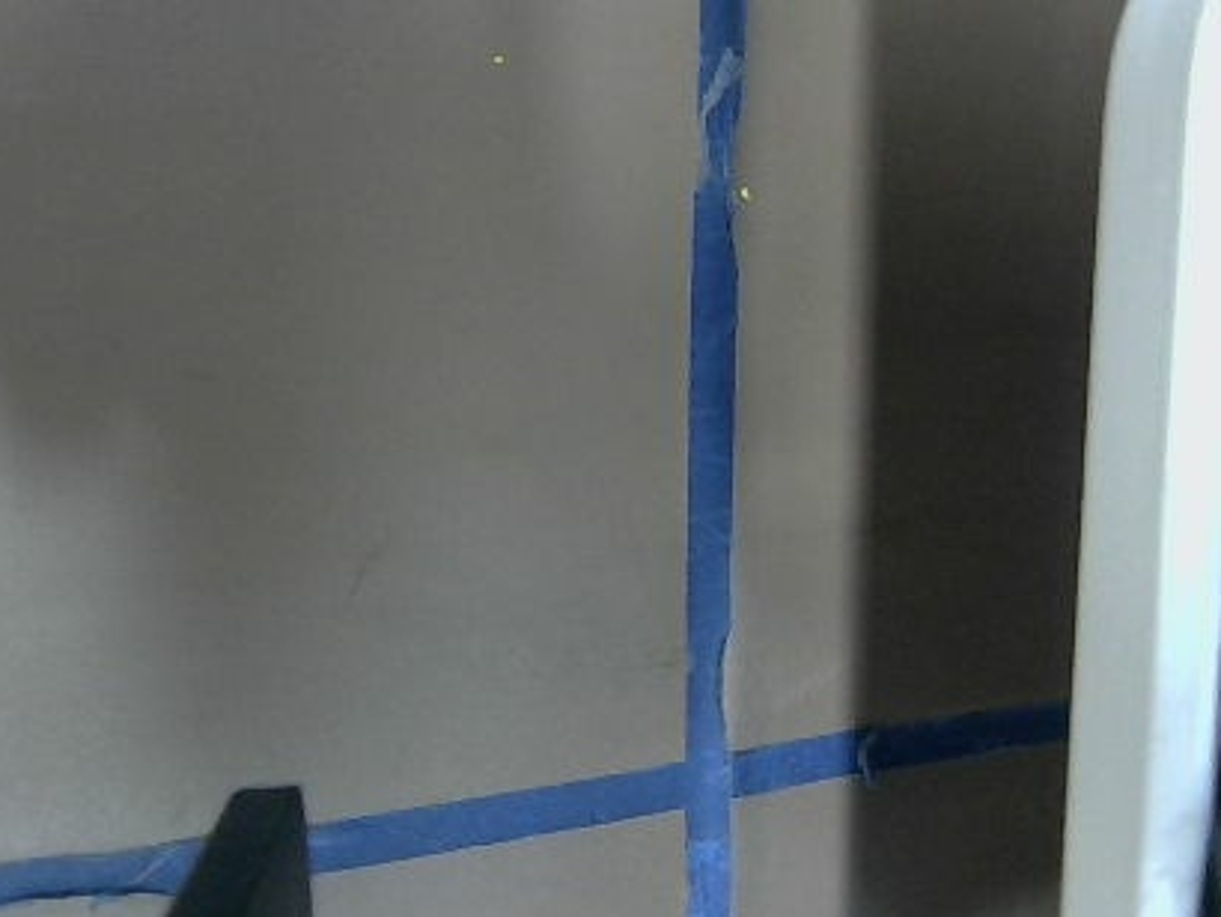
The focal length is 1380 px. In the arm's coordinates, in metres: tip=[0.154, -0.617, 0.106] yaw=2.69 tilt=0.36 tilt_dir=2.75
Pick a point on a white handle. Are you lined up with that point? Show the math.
White handle: at (1171, 430)
Where the gripper would land: (476, 565)
Gap right in the image ≈ 0.035 m
Gap up in the image ≈ 0.047 m
Image right, in the arm's axes = (cos(yaw), sin(yaw)) = (cos(2.69), sin(2.69)) = (-0.900, 0.436)
Image up, in the arm's axes = (-sin(yaw), cos(yaw)) = (-0.436, -0.900)
Move = gap right · image right + gap up · image up = 0.035 · (-0.900, 0.436) + 0.047 · (-0.436, -0.900) = (-0.052, -0.027) m
New position = tip + move = (0.154, -0.617) + (-0.052, -0.027) = (0.102, -0.644) m
Length of the move = √((-0.052)² + (-0.027)²) = 0.059 m
Lined up (within 0.02 m)? 0.059 ≥ 0.02, so no
